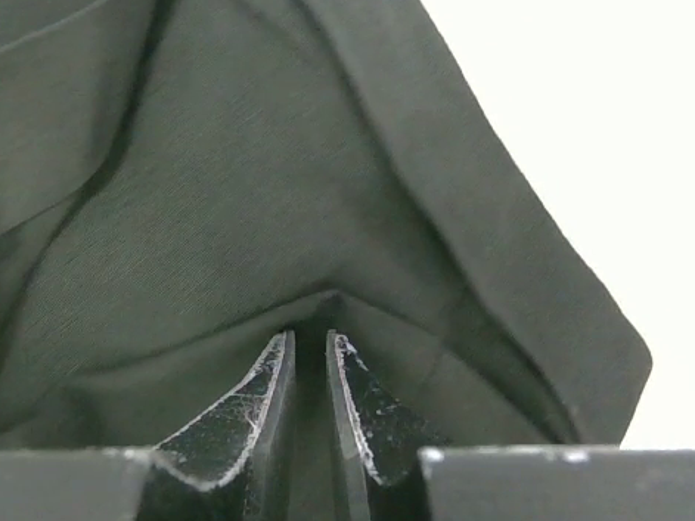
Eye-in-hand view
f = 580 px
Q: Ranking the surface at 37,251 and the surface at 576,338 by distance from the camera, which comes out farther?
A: the surface at 576,338
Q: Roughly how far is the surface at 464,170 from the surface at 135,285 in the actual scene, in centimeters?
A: 9 cm
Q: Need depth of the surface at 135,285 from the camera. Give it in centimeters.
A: 14 cm
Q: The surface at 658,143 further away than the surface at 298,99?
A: yep
